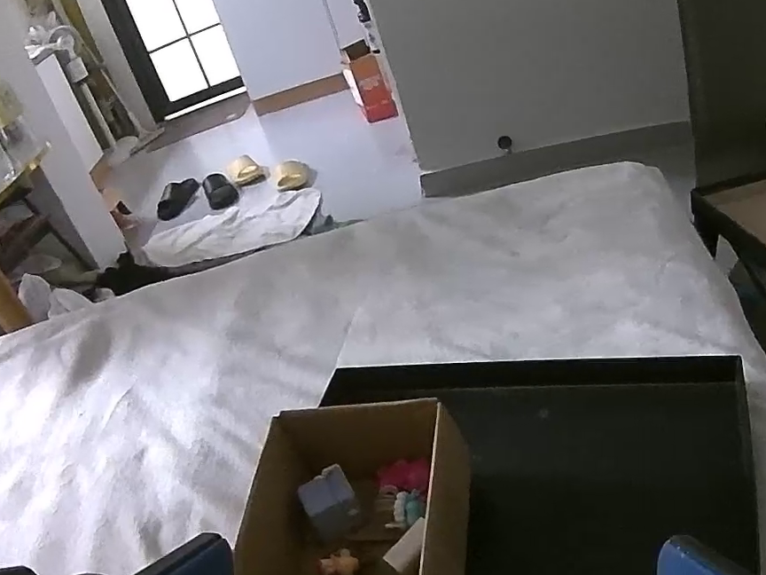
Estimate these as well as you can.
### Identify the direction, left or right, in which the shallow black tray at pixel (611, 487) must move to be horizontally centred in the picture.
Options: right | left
left

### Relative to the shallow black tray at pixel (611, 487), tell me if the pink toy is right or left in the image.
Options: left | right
left

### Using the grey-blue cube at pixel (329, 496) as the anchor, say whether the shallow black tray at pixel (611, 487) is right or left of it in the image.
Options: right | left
right

